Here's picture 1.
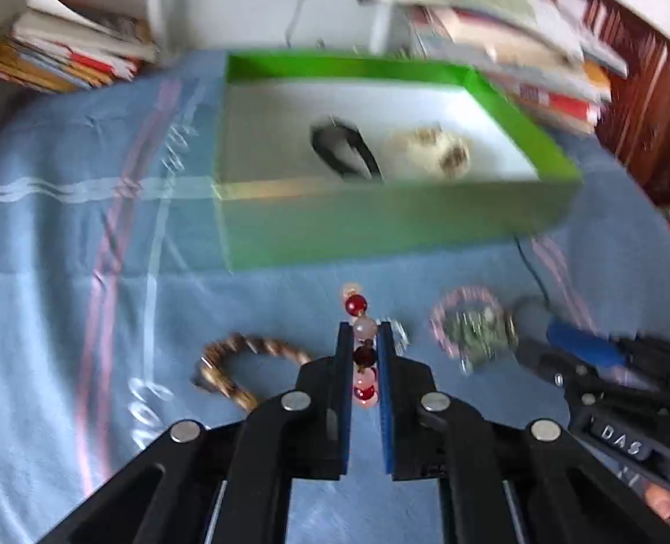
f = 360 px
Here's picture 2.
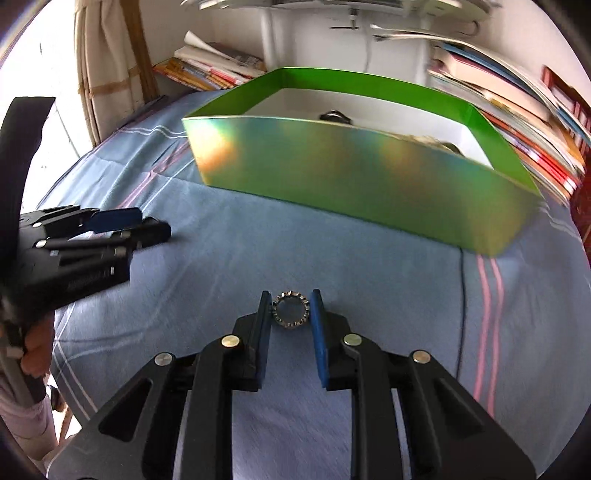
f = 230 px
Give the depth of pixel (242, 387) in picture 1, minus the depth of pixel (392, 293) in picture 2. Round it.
6 cm

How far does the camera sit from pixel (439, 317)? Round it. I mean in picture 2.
12 cm

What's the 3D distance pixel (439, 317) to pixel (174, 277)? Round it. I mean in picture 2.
18 cm

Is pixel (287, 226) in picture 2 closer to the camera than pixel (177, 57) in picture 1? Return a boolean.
True

